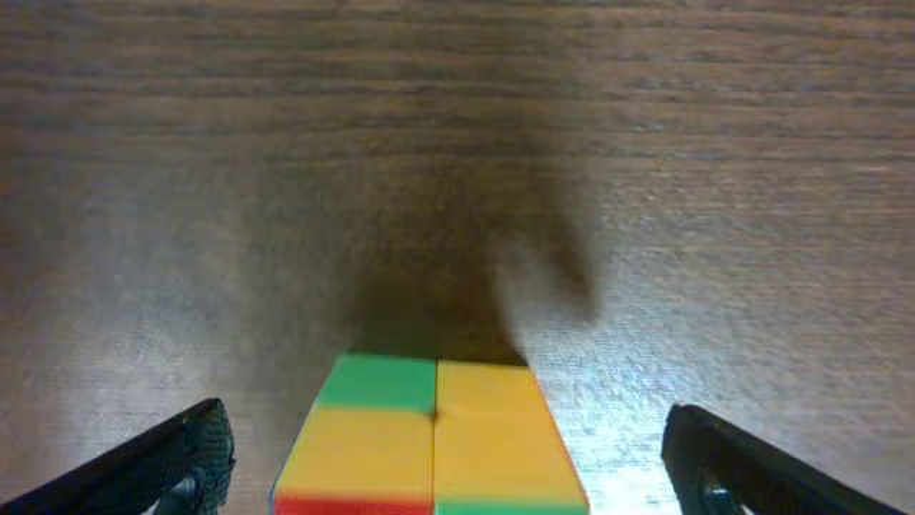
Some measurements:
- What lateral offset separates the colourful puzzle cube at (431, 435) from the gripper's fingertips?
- 0.004 m to the left.
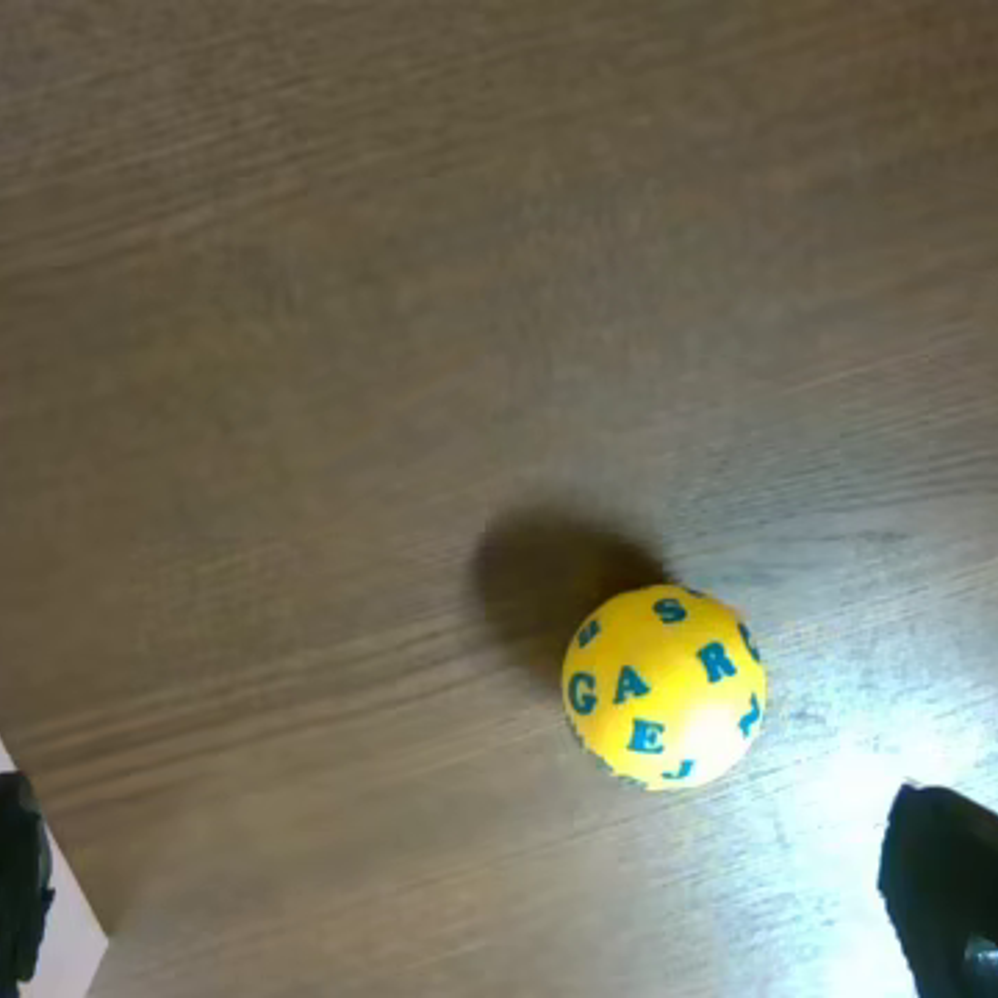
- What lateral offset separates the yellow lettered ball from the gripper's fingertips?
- 0.053 m to the right.
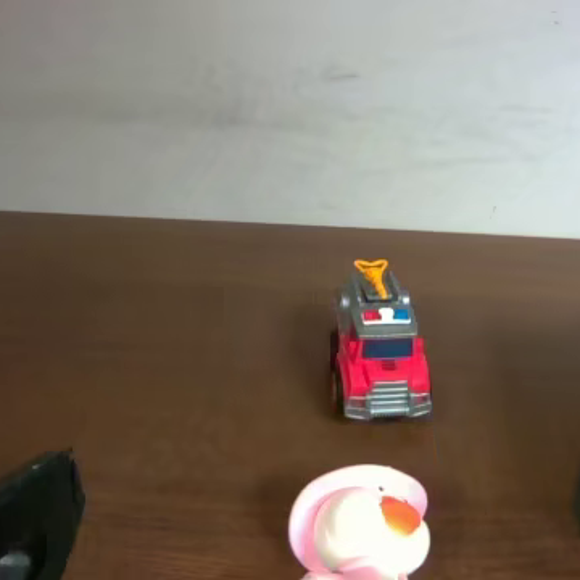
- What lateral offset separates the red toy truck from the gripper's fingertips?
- 0.033 m to the right.
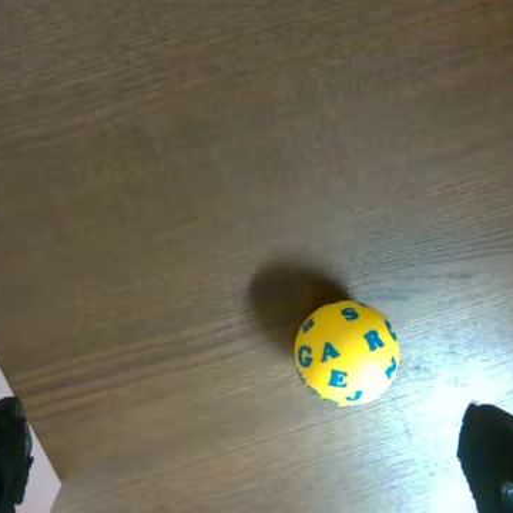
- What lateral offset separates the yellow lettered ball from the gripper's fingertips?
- 0.055 m to the right.
